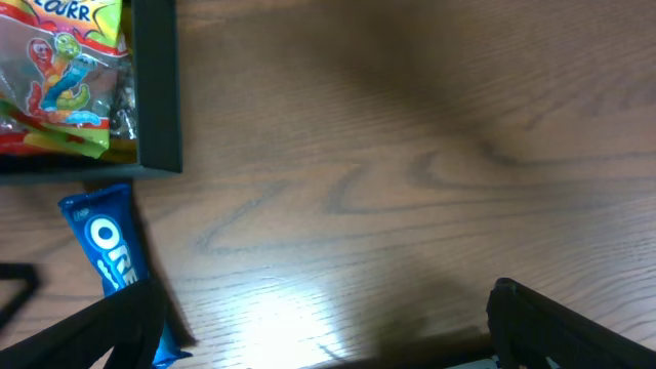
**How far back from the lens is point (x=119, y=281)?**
~29.1 centimeters

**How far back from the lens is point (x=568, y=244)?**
~34.9 centimeters

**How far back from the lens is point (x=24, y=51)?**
~24.9 centimeters

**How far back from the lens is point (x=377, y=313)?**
~34.0 centimeters

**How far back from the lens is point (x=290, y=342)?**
~33.5 centimeters

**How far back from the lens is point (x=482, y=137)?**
~35.1 centimeters

